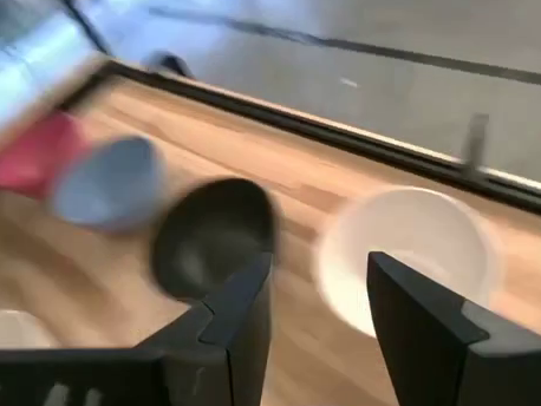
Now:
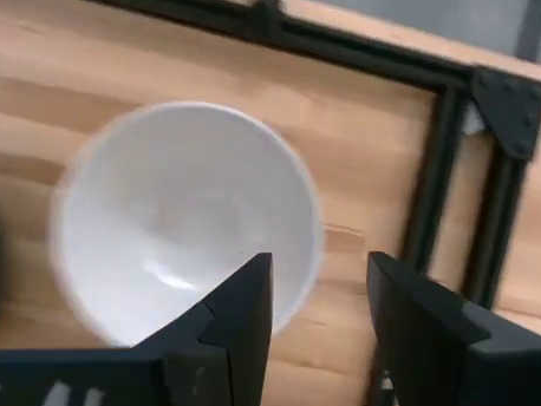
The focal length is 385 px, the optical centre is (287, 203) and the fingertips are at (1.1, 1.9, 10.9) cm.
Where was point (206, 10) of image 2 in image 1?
[431, 164]
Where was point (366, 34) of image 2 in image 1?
out of view
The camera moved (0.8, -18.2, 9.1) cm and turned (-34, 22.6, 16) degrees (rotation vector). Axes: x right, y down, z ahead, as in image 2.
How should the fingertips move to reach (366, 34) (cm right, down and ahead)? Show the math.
In image 1: out of view, so can't triangulate
Depth: about 29.2 cm
Right of the camera = (x - centre x) * depth / focal length = (366 - 287) * 29.2 / 385 = 6.0 cm
Down from the camera = (y - centre y) * depth / focal length = (34 - 203) * 29.2 / 385 = -12.8 cm
Offset = (right, down, depth) - fingertips = (6.0, -12.8, 29.2) - (1.1, 1.9, 10.9) = (4.9, -14.7, 18.3) cm
Between the fingers? no
